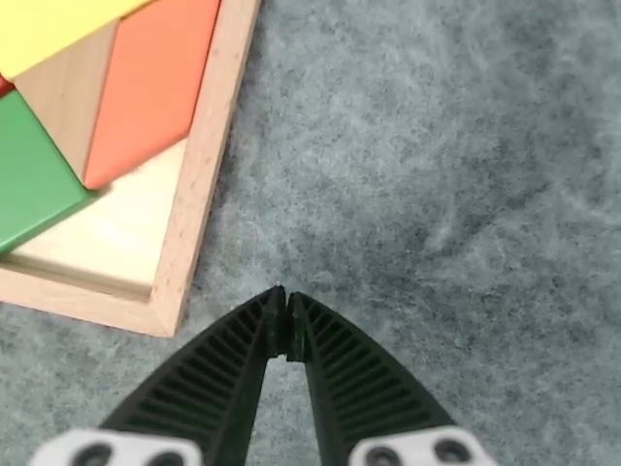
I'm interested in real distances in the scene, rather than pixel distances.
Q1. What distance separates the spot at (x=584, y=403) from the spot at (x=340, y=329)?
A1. 4.0 in.

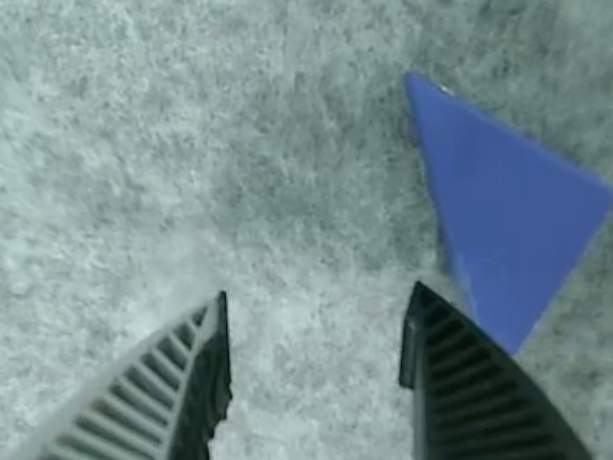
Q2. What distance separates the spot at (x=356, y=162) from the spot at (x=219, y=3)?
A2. 1.5 in.

